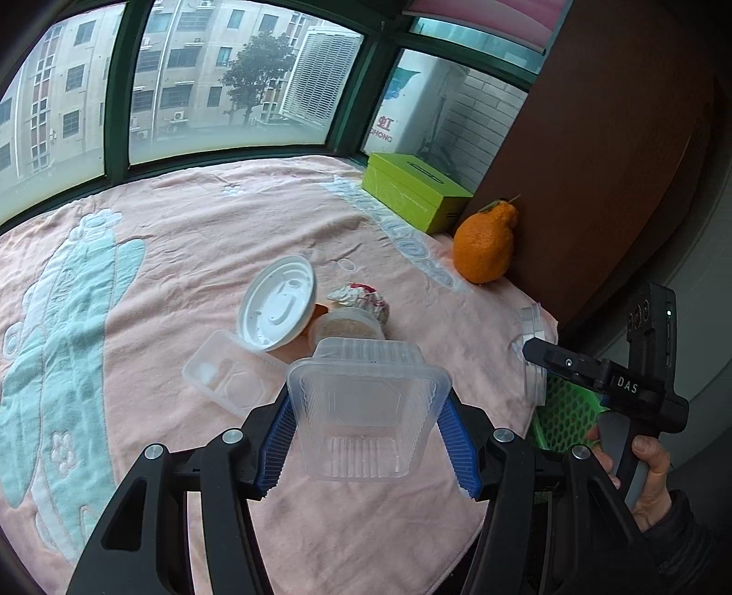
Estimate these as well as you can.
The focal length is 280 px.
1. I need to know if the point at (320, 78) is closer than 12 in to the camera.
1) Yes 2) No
2)
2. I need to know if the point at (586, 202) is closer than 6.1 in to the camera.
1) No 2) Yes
1)
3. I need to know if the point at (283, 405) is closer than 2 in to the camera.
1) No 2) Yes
1)
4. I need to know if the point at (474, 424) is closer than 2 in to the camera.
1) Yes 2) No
2)
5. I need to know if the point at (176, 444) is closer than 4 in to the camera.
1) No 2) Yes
1)
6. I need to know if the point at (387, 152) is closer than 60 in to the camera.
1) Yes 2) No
1)
